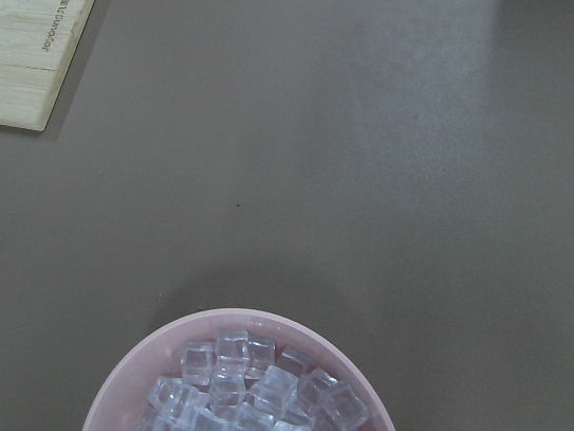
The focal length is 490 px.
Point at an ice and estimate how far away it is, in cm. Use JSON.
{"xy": [199, 353], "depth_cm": 34.6}
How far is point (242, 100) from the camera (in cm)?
47.3
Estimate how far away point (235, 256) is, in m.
0.425
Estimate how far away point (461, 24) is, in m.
0.447
